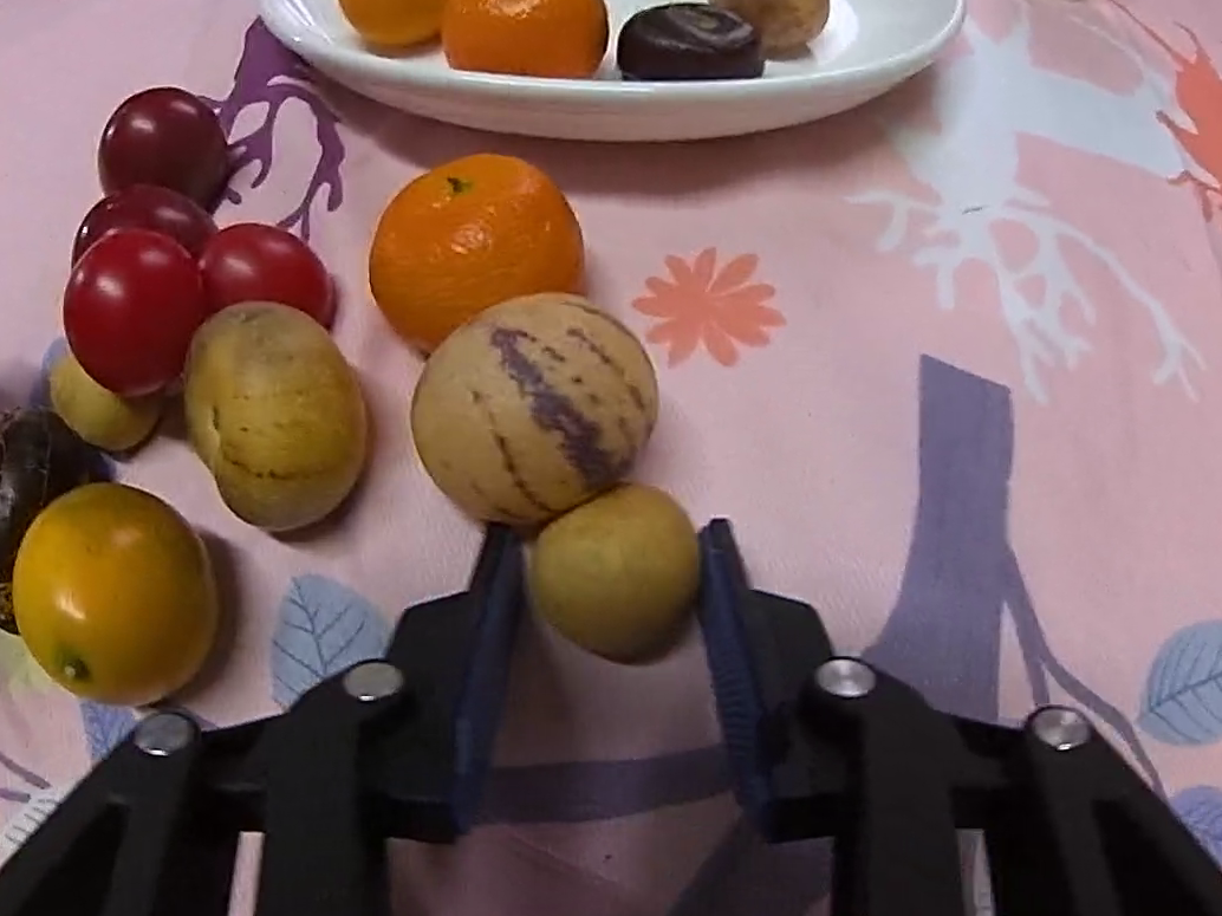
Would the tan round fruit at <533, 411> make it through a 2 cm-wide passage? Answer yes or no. no
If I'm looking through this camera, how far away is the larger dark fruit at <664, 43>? 18 cm
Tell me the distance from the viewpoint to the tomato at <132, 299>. 11 cm
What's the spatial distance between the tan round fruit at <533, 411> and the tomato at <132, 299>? 8 cm
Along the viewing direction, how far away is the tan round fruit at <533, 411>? 11 cm
